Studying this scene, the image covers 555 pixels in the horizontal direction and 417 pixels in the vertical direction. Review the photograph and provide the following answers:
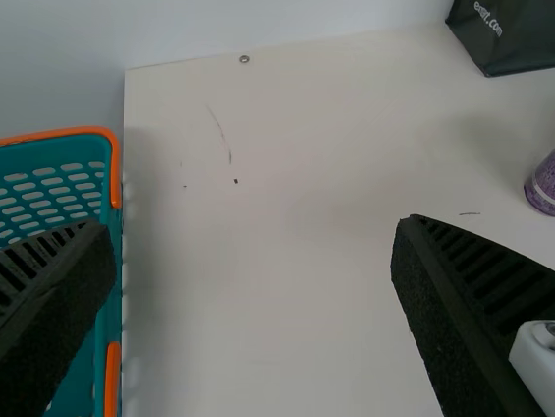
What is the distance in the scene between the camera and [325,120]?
0.473 meters

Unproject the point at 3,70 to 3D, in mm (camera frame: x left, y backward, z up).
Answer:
(362, -496, 182)

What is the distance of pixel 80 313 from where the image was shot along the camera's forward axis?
0.320 feet

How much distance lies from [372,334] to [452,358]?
0.934 feet

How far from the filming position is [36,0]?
0.433m

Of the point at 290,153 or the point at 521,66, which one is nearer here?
the point at 290,153

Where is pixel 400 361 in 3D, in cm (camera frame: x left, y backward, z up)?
(-10.7, -33.5, -13.2)

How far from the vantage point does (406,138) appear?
1.490 feet

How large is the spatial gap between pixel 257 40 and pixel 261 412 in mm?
458

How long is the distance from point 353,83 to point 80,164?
14.16 inches

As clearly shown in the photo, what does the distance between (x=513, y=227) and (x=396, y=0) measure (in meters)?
0.344

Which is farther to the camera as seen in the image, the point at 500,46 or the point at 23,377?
the point at 500,46

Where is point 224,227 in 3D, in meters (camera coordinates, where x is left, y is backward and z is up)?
(0.056, -0.405, -0.020)

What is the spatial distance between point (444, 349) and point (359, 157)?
37.6cm

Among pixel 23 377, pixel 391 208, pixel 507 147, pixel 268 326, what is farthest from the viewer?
pixel 507 147

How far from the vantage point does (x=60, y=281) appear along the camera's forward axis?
0.089 metres

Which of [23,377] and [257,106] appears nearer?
[23,377]

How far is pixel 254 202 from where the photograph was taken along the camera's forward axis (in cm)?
41.9

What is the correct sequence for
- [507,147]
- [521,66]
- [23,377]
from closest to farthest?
[23,377] < [507,147] < [521,66]

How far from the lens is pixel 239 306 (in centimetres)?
36.4

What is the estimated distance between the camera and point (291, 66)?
1.716ft

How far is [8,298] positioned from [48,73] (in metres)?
0.537

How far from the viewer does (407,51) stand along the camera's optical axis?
0.530 meters
